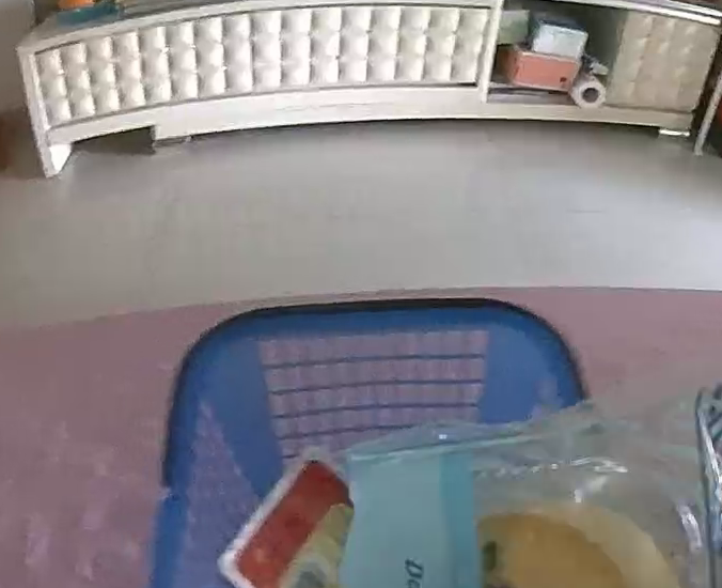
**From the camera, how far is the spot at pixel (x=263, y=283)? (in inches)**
I'd say 48.1 inches.

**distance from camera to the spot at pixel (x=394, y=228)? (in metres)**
It's roughly 1.329 metres from the lens.

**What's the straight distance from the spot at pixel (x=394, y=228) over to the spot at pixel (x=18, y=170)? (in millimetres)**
Somewhere around 1104 millimetres.

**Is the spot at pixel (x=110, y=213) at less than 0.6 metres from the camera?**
No.

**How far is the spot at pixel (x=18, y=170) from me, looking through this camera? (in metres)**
Maybe 1.636 metres.

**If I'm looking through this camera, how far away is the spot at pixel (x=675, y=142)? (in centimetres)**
Its depth is about 165.1 centimetres.

